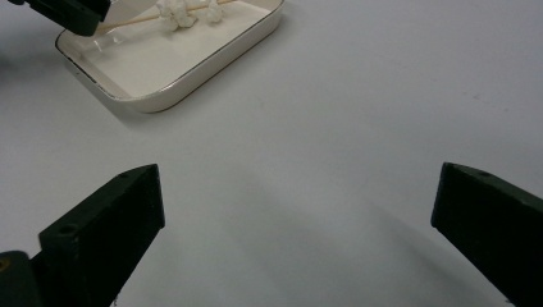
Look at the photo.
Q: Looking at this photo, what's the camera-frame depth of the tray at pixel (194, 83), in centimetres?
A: 17.7 centimetres
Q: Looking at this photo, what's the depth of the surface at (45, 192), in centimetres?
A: 15.5 centimetres
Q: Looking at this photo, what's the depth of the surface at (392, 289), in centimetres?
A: 10.3 centimetres
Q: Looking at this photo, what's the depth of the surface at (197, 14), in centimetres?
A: 24.3 centimetres
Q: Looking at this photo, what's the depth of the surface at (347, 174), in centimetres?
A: 13.3 centimetres
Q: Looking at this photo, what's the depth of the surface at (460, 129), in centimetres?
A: 13.9 centimetres
